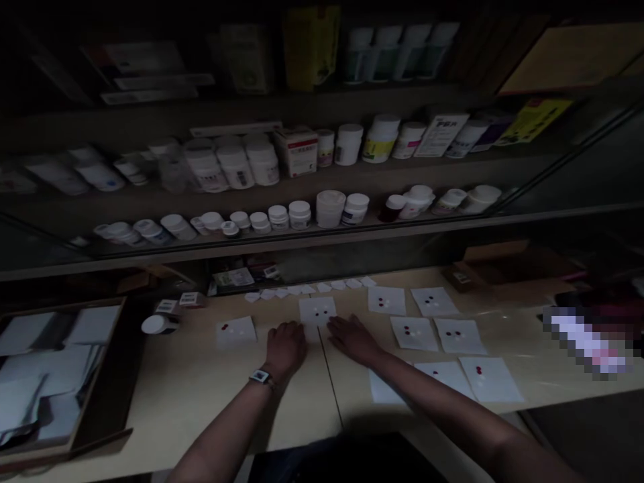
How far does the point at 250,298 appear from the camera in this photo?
612mm

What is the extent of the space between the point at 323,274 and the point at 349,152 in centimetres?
45.4

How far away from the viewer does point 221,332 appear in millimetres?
543

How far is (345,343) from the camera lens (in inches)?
20.34

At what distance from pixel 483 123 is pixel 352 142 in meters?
0.200

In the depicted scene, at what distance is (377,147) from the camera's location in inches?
13.35

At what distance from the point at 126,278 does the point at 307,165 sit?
678mm

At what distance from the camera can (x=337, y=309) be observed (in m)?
0.608

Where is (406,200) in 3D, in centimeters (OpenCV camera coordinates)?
(14.8, -9.8, 39.7)

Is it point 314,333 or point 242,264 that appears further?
point 242,264

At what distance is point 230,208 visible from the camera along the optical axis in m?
0.360

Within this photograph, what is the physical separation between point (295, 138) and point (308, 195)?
0.395 ft

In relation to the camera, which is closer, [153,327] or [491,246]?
[153,327]

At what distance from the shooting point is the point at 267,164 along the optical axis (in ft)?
0.922

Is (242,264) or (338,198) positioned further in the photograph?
(242,264)

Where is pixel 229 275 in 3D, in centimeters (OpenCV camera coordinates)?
(-27.4, 13.4, 60.6)

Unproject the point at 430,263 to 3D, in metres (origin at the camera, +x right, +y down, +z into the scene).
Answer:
(0.330, 0.090, 0.698)

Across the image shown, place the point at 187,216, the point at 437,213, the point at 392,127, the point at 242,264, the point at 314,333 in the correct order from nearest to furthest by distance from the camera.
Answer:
the point at 392,127
the point at 187,216
the point at 437,213
the point at 314,333
the point at 242,264

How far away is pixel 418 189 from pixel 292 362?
525mm

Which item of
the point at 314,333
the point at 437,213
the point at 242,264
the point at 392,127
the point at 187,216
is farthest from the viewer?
the point at 242,264

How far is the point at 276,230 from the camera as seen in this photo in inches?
15.89

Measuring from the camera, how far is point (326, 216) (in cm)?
39.0

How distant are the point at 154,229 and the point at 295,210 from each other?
0.244m
